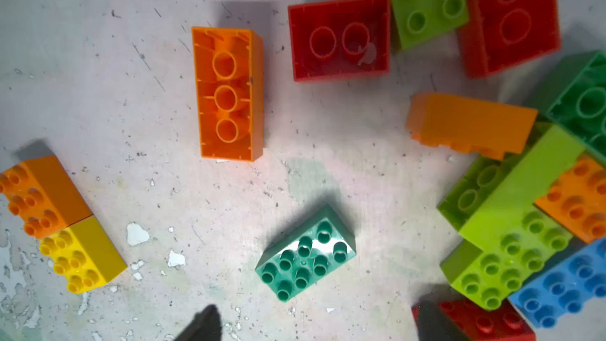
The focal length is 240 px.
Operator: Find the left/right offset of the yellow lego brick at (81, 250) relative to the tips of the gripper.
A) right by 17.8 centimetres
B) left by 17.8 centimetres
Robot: B) left by 17.8 centimetres
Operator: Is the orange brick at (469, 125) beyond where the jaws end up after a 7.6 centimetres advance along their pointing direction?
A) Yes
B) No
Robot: B) No
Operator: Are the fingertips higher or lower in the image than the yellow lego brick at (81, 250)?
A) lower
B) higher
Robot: A) lower
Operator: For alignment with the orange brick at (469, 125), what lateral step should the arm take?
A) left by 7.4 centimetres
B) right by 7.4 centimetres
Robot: B) right by 7.4 centimetres
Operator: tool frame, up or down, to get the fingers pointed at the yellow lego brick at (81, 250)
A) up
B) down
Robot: B) down
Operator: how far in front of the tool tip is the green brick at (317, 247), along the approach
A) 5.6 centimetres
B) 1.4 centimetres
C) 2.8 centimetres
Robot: A) 5.6 centimetres
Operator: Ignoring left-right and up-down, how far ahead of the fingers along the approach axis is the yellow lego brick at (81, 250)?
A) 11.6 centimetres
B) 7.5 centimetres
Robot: B) 7.5 centimetres
